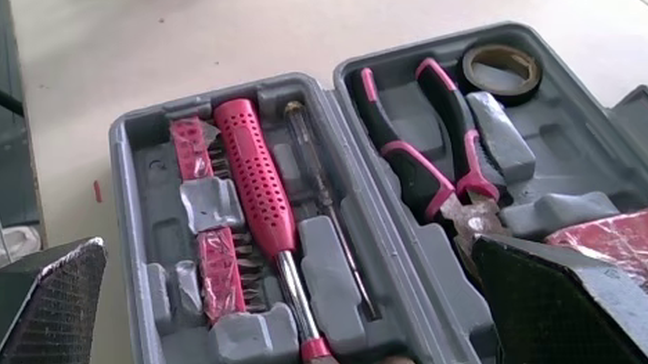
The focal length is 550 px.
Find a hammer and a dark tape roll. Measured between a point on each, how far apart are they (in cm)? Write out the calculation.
Hammer: pixel (261, 205), depth ≈ 26.1 cm
Dark tape roll: pixel (500, 90), depth ≈ 29.7 cm
Offset in the image plane ≈ 14.6 cm
Depth offset = 29.7 − 26.1 = 3.6 cm
Distance = √(offset in the image plane² + depth offset²) = √(14.6² + 3.6²) = 15.0 cm
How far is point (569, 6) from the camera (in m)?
0.35
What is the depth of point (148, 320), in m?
0.23
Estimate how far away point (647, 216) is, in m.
0.24
